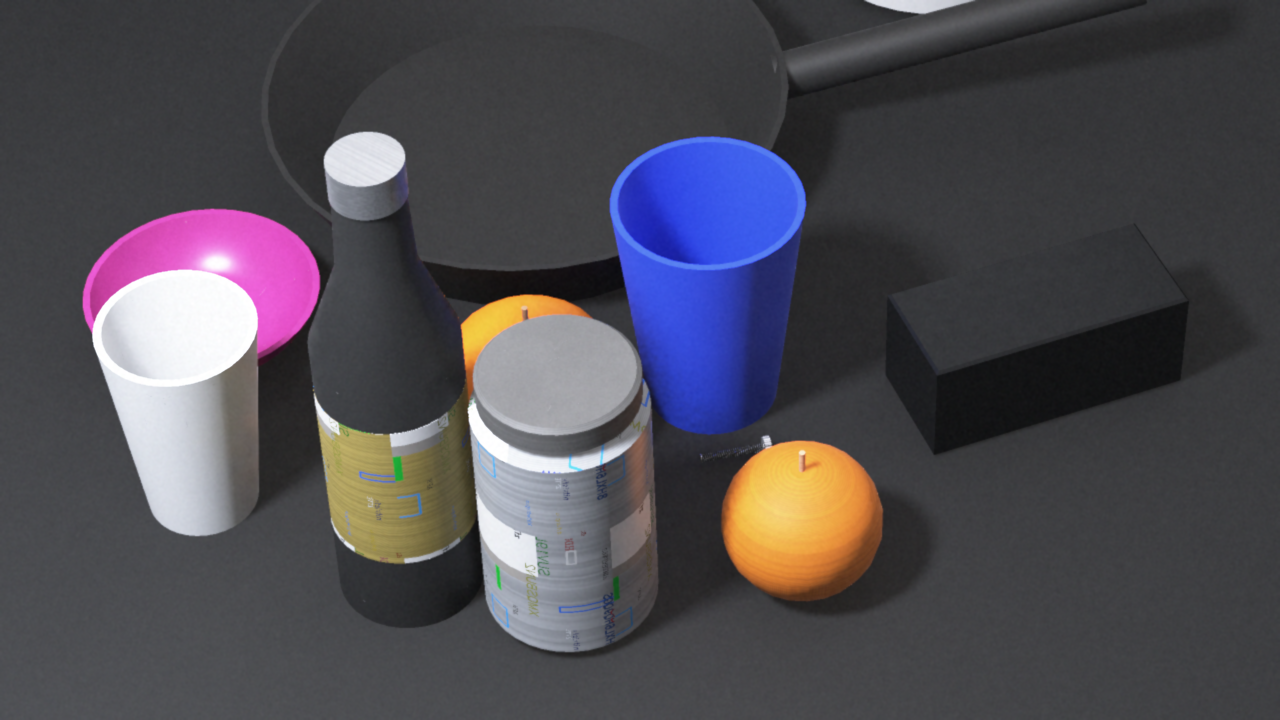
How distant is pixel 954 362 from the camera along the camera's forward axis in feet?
4.918

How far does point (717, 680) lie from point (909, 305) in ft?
0.619

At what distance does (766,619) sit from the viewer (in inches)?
57.88

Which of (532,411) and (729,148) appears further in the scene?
(729,148)

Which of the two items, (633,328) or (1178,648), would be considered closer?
(1178,648)

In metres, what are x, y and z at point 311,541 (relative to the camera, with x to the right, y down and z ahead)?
(-0.137, 0.076, 1.508)

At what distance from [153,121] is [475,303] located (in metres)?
0.202

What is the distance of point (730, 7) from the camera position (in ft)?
5.525

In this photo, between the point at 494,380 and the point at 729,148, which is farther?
the point at 729,148

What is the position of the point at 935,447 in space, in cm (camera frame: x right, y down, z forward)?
(12.5, 3.7, 152.7)

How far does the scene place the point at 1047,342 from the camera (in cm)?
150.7

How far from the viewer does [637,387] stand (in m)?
1.383

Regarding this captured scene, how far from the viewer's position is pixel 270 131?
162.3 centimetres

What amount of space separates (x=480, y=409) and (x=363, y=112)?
0.343m

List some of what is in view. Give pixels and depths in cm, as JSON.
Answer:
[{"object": "bolt", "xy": [737, 451], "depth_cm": 152.8}, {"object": "jar", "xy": [564, 482], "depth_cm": 138.2}]

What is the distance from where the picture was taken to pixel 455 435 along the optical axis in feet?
4.631

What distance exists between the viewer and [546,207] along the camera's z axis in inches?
64.65

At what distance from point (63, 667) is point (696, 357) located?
0.290m
